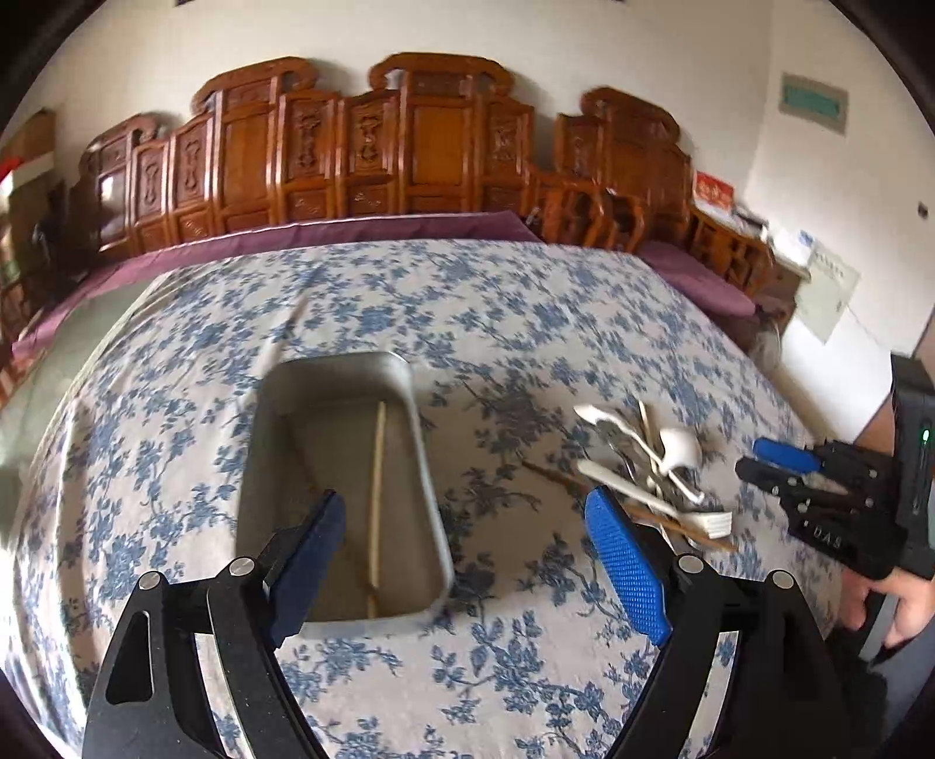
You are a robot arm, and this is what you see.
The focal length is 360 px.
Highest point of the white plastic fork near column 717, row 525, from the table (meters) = 0.025
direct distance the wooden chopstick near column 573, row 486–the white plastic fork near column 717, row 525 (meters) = 0.135
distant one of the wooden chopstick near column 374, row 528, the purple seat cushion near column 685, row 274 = purple seat cushion
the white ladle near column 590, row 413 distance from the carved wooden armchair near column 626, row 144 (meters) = 1.434
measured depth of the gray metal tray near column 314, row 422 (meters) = 0.297
